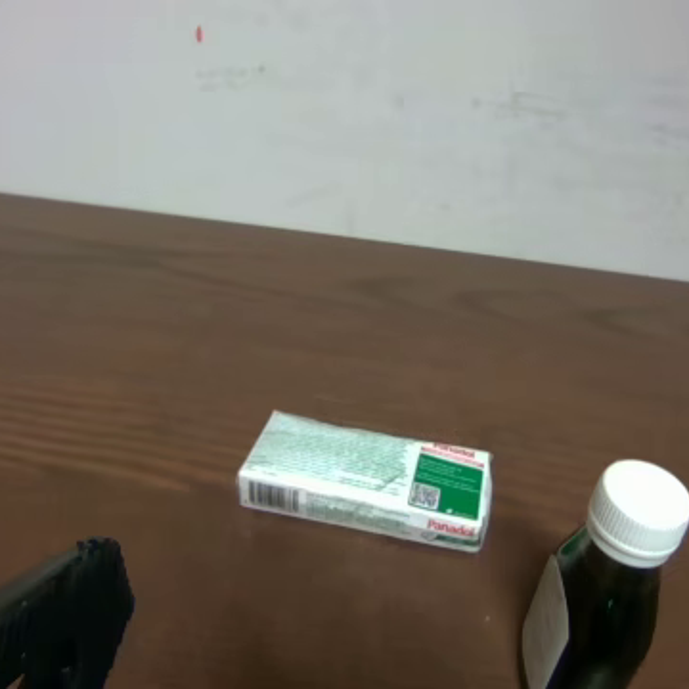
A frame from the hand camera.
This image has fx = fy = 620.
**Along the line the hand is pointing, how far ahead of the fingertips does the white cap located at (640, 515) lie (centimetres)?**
7.9 centimetres.

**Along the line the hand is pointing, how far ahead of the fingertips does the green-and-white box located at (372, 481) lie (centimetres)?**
17.3 centimetres.

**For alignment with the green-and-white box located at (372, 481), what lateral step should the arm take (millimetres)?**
18 millimetres to the left.

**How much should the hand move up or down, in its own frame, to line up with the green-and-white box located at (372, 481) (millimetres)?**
121 millimetres down.

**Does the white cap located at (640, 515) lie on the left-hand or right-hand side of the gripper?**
Right.

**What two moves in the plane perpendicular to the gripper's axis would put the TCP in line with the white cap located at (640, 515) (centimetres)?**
7.2 centimetres to the right, 6.0 centimetres down.

